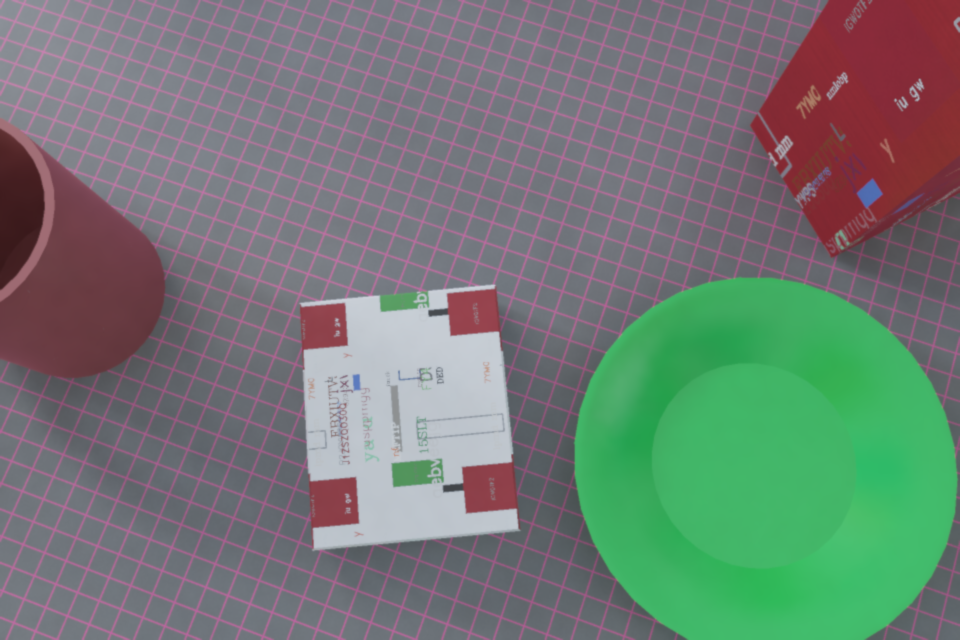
[INFO] distance between the surface at (233,145) and the plate @ (765,465): 26 cm.
[INFO] range to the plate @ (765,465): 37 cm.
[INFO] range the box @ (407,418) to the surface at (622,214): 13 cm.
